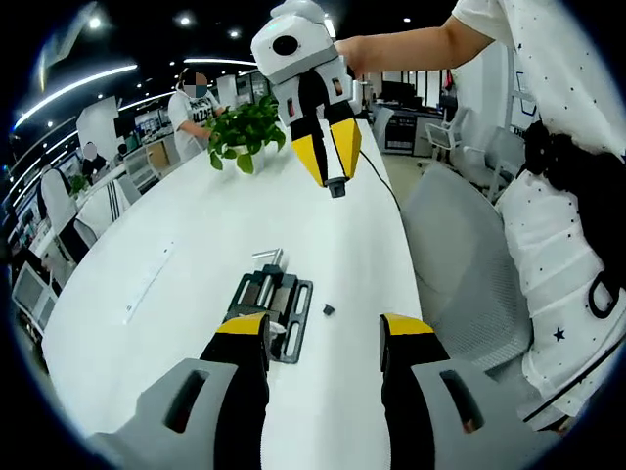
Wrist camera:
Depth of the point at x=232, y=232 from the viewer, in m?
~0.495 metres
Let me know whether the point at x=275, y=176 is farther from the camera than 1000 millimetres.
no
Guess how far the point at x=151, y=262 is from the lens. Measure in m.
~0.412 metres
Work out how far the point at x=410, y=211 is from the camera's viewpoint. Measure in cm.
~47.4 centimetres
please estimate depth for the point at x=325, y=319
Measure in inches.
~11.9 inches
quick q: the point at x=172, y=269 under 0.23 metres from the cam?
no
